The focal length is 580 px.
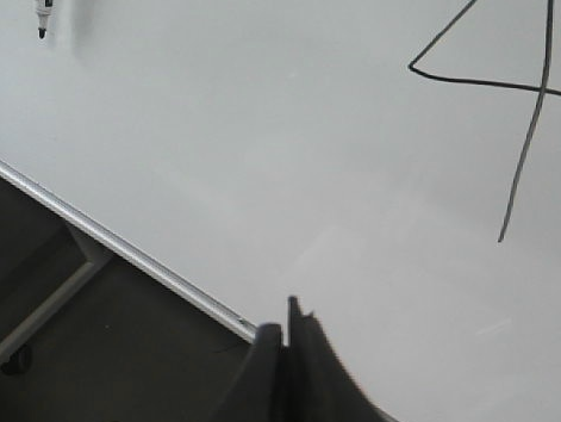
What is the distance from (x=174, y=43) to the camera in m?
0.453

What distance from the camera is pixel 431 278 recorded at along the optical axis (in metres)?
0.394

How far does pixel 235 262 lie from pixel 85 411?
2.928 ft

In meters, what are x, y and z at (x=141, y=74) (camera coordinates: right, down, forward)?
(-0.114, -0.112, 0.480)

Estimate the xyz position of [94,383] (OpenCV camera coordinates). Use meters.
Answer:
(-0.392, 0.363, 1.249)

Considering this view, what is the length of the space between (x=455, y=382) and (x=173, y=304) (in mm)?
997

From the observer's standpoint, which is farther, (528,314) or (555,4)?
(528,314)

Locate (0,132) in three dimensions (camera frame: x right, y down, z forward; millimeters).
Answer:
(-288, -80, 608)

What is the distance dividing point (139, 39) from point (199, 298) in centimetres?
22.3

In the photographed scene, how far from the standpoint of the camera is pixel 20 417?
48.15 inches

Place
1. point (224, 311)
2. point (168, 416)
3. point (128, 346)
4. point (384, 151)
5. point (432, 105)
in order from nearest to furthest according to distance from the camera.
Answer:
1. point (432, 105)
2. point (384, 151)
3. point (224, 311)
4. point (168, 416)
5. point (128, 346)

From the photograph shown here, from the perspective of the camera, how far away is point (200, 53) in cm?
44.3

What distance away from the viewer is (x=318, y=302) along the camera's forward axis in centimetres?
45.4

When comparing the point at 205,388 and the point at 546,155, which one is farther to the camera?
the point at 205,388

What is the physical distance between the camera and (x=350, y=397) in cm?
8.4

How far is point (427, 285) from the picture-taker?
39.8cm

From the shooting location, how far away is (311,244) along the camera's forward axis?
44.0cm

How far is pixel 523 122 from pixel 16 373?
1249 millimetres

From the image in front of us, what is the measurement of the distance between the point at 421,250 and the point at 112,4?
31.1cm

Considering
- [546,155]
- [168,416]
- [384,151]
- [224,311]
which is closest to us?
[546,155]

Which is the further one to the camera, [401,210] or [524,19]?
[401,210]

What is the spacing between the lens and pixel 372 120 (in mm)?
384
